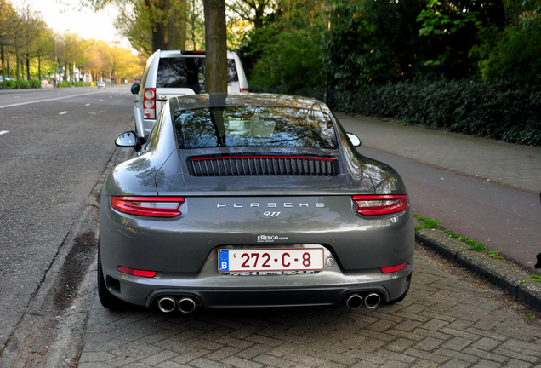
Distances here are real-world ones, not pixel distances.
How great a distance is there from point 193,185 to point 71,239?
8.86ft

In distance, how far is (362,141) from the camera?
47.4ft

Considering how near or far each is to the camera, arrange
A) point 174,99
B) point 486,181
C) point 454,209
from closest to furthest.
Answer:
point 174,99, point 454,209, point 486,181

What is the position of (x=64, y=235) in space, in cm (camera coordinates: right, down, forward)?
(-200, 50, 532)

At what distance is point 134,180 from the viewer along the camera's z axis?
3.14 meters

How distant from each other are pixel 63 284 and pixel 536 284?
3.48 meters

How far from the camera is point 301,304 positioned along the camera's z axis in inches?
117

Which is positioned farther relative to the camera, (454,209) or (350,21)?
(350,21)

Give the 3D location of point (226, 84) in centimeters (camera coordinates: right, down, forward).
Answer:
(-86, -195, 1082)

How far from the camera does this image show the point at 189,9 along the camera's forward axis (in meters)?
26.6

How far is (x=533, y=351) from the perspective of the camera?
10.3ft

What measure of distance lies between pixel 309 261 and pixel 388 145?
36.5ft

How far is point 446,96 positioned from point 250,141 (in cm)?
1355

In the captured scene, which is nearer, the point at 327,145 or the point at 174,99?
the point at 327,145

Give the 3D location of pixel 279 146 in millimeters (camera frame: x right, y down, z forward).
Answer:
(57, -236, 3502)

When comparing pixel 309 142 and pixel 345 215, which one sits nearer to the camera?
pixel 345 215

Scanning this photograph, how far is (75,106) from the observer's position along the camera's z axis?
25.9 metres

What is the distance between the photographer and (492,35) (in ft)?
54.9

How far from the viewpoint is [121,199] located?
3074 millimetres

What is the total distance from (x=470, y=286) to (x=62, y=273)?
320 centimetres

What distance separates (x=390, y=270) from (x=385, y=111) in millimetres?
17590

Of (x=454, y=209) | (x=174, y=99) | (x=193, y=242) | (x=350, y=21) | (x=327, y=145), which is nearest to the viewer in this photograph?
(x=193, y=242)

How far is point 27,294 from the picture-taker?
3.84 metres
